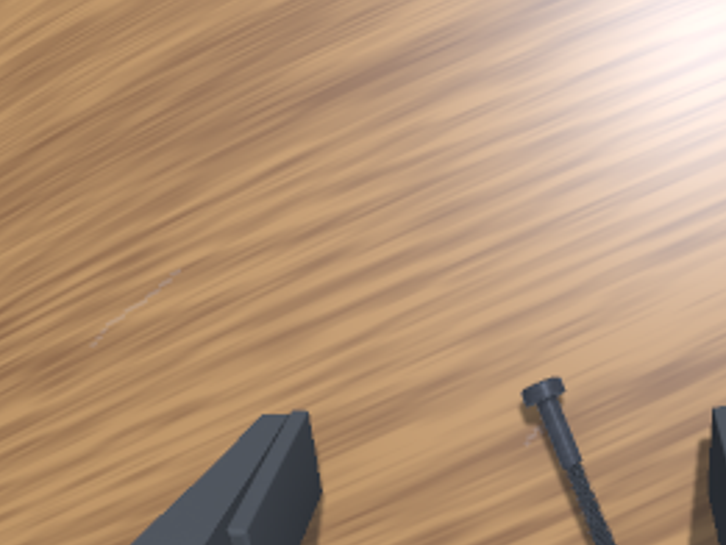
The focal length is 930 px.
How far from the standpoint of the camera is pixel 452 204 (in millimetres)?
130

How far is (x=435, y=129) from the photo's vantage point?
0.133m

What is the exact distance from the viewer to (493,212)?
12.9 centimetres

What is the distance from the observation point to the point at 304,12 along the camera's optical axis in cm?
14.3

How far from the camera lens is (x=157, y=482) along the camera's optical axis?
133 millimetres

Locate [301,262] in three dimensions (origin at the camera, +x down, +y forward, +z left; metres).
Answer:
(-0.001, 0.134, 0.009)

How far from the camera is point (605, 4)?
0.131 metres

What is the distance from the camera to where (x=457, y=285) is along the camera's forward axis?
12.8 cm

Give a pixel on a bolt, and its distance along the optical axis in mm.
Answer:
(571, 462), 115 mm

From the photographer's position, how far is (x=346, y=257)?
133 millimetres
